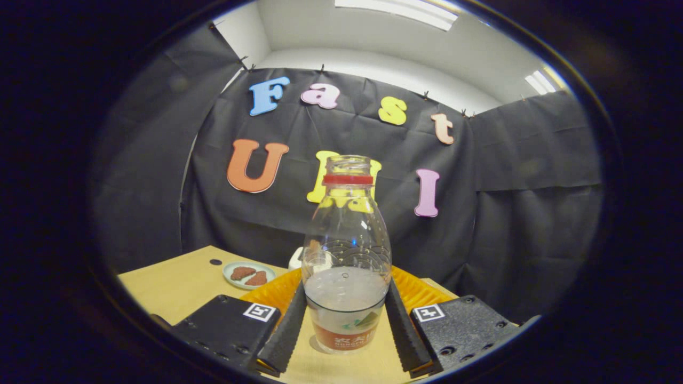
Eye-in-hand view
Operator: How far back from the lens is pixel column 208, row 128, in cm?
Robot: about 70.3cm
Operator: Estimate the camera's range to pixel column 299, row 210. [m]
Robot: about 0.770m
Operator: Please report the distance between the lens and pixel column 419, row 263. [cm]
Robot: about 83.8cm
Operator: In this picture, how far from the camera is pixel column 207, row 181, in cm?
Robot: about 70.0cm
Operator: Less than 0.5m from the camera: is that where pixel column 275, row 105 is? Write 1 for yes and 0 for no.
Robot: 0
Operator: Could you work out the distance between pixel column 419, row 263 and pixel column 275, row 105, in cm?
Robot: about 130.7cm
